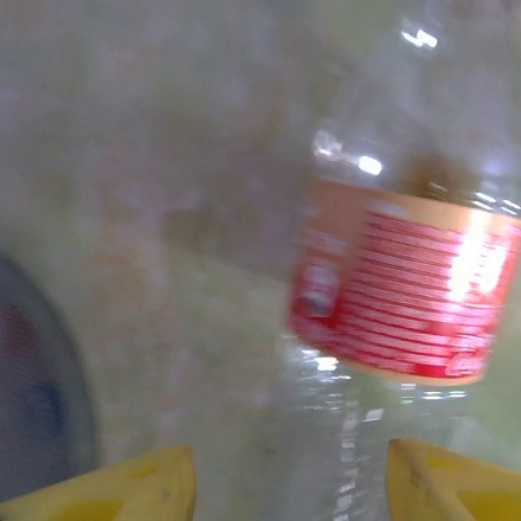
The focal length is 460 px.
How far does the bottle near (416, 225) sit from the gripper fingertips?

0.062 meters

